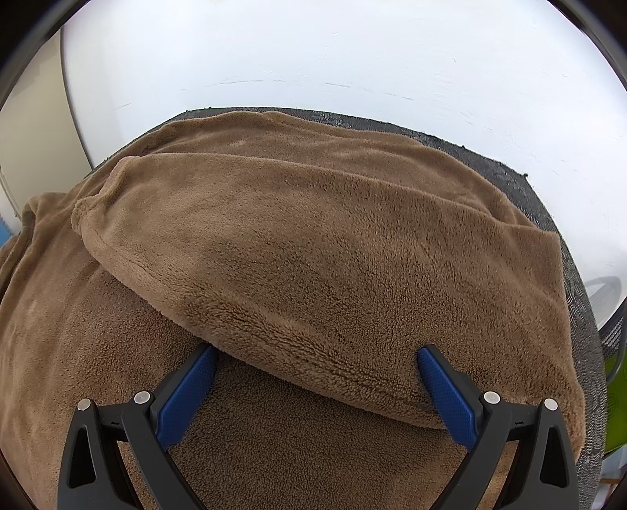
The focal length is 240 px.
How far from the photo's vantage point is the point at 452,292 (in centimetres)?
12.1

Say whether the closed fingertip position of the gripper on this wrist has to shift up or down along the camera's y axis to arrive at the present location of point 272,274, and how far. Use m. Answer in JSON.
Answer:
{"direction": "up", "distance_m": 0.034}

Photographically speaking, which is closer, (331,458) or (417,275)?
(331,458)

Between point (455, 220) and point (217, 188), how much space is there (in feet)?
0.552

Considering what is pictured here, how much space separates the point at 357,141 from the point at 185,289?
0.219 meters

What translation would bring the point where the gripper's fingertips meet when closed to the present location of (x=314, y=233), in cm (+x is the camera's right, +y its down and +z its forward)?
(-0.2, -5.6, 0.4)

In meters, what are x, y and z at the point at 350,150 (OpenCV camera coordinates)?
(0.034, -0.116, 0.216)

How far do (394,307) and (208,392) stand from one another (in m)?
0.097

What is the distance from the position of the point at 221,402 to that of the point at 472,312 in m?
0.137

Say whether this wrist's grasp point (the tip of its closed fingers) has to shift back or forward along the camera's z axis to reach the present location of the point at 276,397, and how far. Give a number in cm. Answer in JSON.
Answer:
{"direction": "back", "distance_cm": 3.7}

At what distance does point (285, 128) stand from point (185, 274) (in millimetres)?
205

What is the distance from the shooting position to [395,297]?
116 millimetres

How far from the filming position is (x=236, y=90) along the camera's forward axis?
37.3 cm

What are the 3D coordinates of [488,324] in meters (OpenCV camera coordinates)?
(0.099, 0.032, 0.110)

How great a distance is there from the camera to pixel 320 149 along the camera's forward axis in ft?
0.698

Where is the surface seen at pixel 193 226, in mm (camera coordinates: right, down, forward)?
(-74, -25, 132)

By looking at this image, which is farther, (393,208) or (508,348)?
(393,208)

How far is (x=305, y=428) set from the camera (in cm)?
8.5

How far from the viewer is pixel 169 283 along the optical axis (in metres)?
0.108

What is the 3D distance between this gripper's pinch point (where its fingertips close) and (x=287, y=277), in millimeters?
37

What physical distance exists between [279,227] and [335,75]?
37.5 cm

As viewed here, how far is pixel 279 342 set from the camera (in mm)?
97

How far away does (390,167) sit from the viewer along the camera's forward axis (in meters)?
0.205

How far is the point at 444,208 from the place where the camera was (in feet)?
0.492
